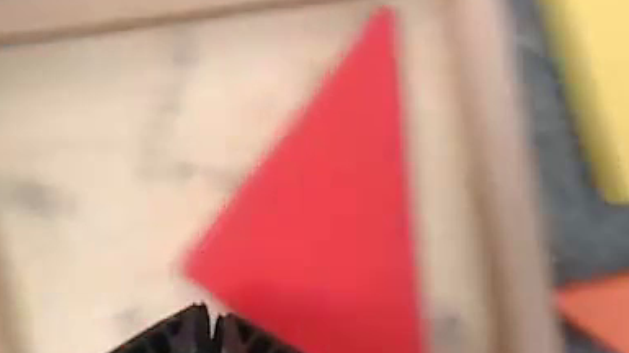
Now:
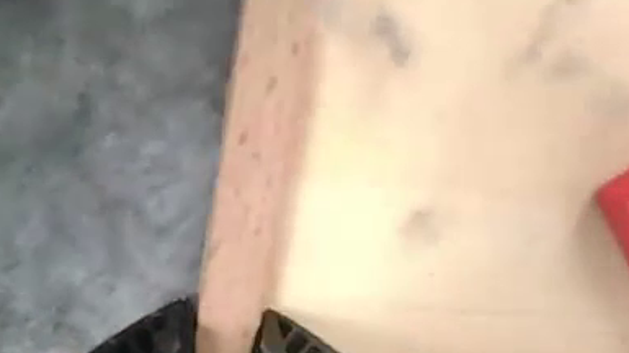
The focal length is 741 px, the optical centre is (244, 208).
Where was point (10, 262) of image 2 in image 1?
out of view
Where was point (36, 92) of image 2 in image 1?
out of view
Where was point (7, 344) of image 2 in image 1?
out of view
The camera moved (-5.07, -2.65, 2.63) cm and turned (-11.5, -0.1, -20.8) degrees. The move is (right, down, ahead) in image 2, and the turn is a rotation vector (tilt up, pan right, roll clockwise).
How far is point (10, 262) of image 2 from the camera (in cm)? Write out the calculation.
Match in image 1: out of view, so can't triangulate
Estimated depth ≈ 11.9 cm
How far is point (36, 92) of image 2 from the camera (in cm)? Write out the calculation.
Match in image 1: out of view, so can't triangulate
Estimated depth ≈ 11.1 cm
